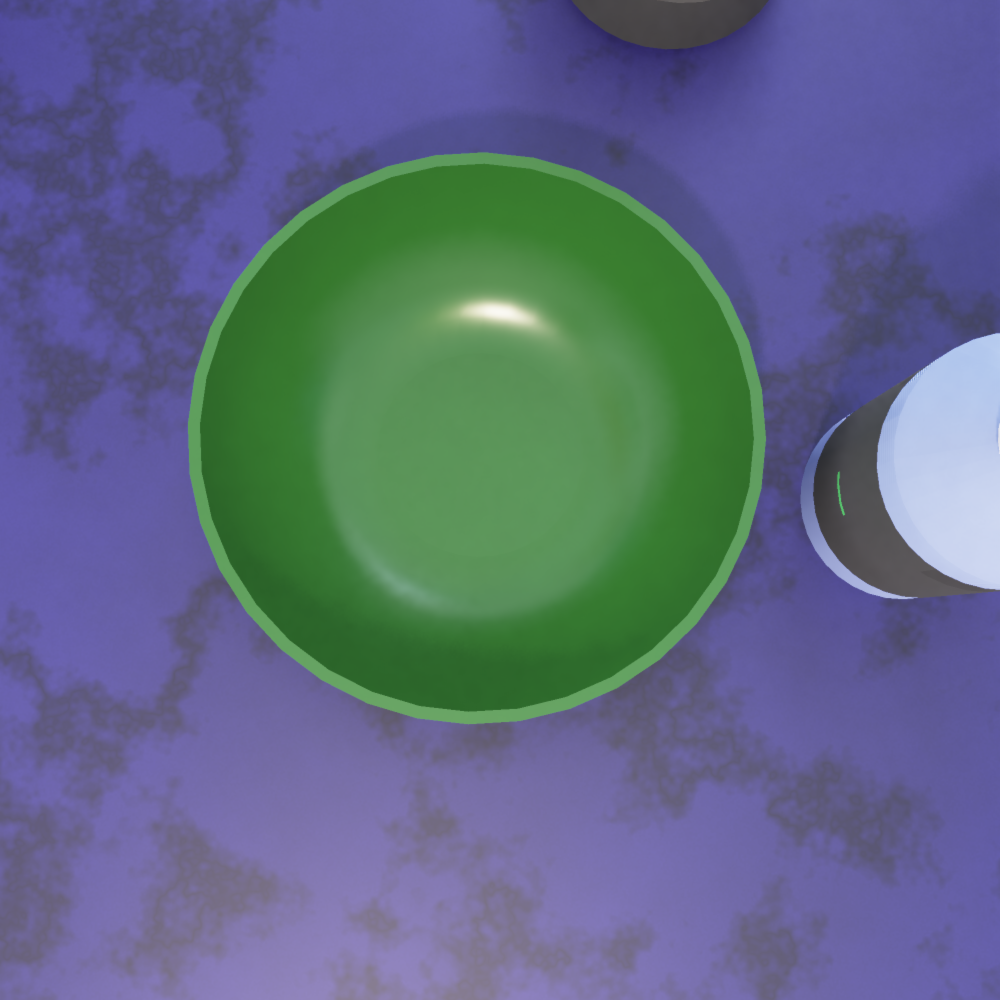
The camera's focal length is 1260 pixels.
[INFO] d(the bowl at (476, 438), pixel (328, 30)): 13 centimeters
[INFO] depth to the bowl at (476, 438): 35 centimeters
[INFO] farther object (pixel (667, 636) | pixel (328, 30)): pixel (328, 30)
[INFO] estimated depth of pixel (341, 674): 31 centimeters
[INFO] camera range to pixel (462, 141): 37 centimeters
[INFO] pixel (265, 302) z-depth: 33 centimeters
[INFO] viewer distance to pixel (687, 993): 34 centimeters
